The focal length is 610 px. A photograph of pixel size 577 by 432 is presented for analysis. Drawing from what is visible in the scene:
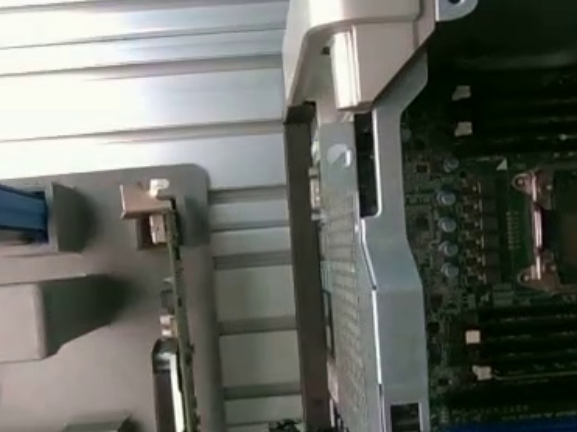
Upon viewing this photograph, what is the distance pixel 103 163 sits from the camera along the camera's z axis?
368 millimetres

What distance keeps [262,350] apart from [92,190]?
0.139 metres

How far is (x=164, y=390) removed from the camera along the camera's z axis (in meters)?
0.282

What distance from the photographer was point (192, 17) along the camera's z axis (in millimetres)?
374

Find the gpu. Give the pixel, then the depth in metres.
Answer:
(170, 369), 0.283 metres

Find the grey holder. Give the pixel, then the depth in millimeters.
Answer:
[22, 401], 351 millimeters

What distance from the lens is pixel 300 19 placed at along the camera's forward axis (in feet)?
0.754

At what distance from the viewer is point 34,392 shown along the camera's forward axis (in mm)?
352

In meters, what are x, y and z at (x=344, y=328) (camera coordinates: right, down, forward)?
(0.026, 0.052, 0.280)

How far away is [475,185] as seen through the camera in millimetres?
359

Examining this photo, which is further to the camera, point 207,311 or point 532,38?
point 207,311

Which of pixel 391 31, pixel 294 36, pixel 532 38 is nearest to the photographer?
pixel 391 31

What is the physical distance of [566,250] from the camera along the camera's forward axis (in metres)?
0.358

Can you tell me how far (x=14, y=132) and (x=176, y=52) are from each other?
0.109 m

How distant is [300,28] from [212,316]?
19.1 centimetres

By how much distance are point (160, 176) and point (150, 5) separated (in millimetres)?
103

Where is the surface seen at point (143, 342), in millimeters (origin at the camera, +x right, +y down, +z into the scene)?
(-86, 76, 358)

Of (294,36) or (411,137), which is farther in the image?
(411,137)

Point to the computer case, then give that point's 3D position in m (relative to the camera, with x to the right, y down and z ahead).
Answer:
(370, 275), at (0.028, 0.020, 0.208)

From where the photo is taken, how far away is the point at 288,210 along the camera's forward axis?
1.215 ft
